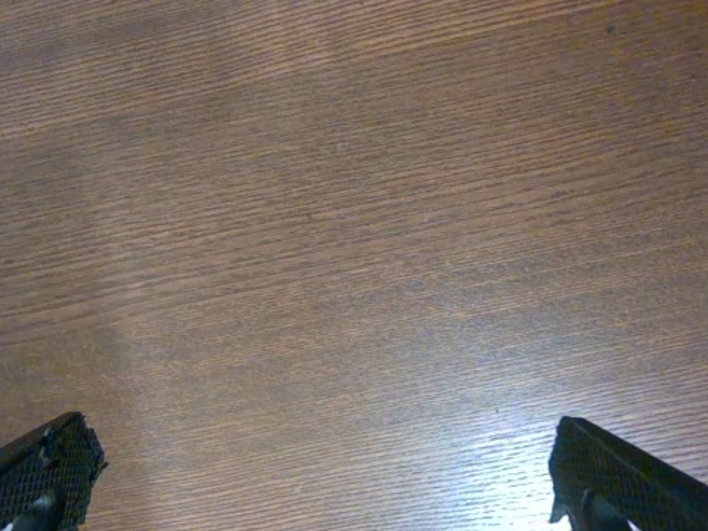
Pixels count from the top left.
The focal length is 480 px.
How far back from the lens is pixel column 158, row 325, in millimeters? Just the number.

247

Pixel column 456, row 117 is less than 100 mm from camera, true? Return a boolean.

False

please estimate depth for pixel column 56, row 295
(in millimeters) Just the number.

244

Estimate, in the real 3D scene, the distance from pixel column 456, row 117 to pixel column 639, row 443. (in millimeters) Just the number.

195

